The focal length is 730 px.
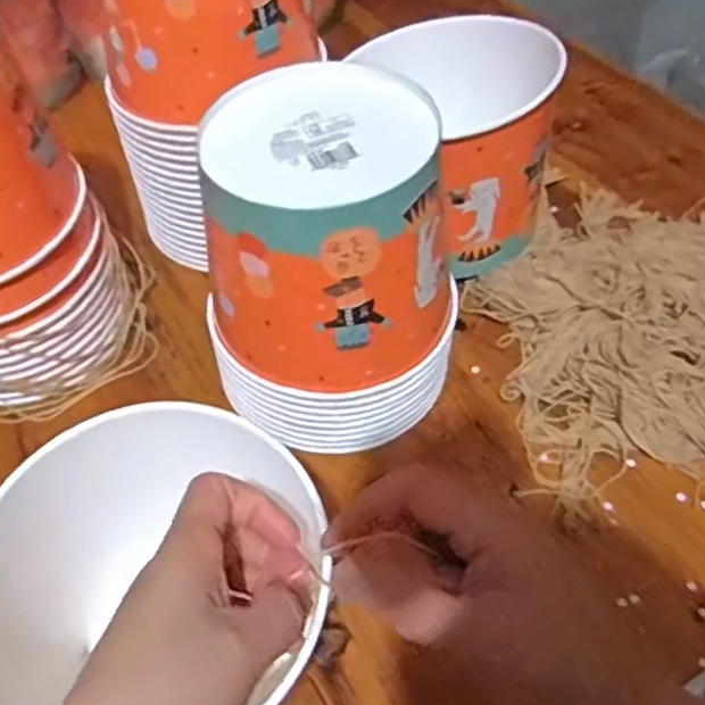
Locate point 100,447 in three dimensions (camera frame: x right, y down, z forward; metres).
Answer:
(-0.127, 0.048, 0.359)

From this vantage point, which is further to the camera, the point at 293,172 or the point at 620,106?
the point at 620,106

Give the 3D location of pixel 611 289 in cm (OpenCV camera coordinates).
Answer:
(18.2, -4.5, 53.6)

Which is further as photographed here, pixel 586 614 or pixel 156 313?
pixel 156 313

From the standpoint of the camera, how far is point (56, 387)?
525mm

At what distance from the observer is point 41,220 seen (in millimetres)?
460

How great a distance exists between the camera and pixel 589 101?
0.72 metres

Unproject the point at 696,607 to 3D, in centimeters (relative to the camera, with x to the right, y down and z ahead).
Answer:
(19.5, 14.6, 43.2)

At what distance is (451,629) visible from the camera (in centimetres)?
43.1

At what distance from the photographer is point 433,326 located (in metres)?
0.46

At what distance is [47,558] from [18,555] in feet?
0.04

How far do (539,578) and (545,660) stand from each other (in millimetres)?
46

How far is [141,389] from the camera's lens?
0.54 meters

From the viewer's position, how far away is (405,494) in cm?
48.4

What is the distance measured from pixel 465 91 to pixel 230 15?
0.628 feet

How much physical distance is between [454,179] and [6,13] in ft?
1.62

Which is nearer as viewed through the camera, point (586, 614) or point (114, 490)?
point (114, 490)

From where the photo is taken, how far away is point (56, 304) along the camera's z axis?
0.49 metres

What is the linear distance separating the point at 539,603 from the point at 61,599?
268 mm

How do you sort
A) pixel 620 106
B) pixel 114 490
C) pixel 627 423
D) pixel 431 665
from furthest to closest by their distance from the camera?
pixel 620 106 → pixel 627 423 → pixel 431 665 → pixel 114 490

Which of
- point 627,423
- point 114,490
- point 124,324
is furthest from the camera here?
point 124,324

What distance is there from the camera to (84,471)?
1.169 ft

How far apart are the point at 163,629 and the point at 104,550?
12.4 cm
